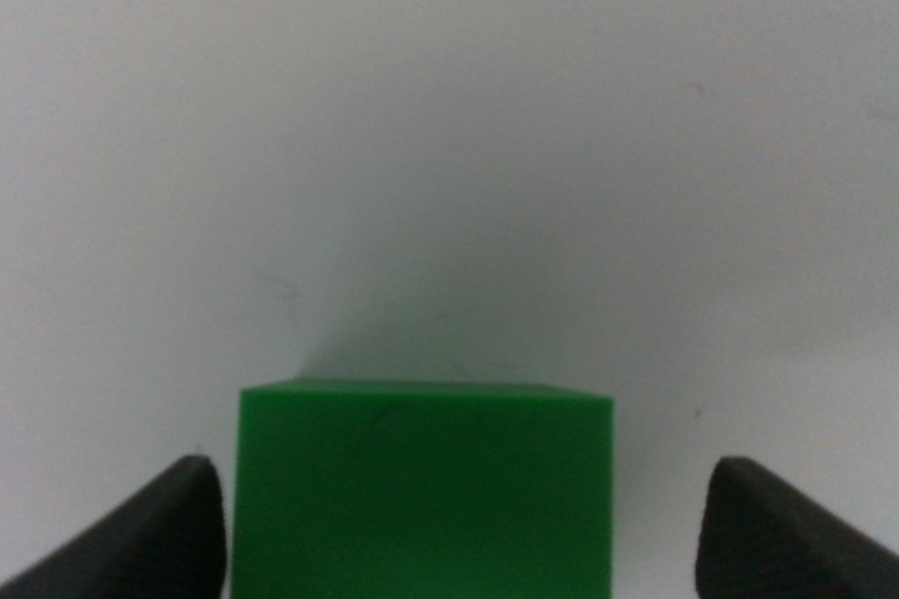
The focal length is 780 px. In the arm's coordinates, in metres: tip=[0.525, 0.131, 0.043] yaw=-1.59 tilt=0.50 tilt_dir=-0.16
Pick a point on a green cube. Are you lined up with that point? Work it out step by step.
Green cube: pixel (427, 504)
Going straight down, the gripper lands at: (455, 528)
Gap right in the picture ≈ -0.005 m
Gap up in the picture ≈ 0.006 m
Picture right, in the arm's axes = (cos(yaw), sin(yaw)) = (cos(-1.59), sin(-1.59)) = (-0.019, -1.000)
Picture up, in the arm's axes = (-sin(yaw), cos(yaw)) = (1.000, -0.019)
Move = gap right × picture right + gap up × picture up = -0.005 × (-0.019, -1.000) + 0.006 × (1.000, -0.019) = (0.006, 0.005) m
New position = tip + move = (0.525, 0.131) + (0.006, 0.005) = (0.531, 0.136) m
Length of the move = √(0.006² + 0.005²) = 0.008 m
Lined up (within 0.02 m)? 0.008 < 0.02, so yes
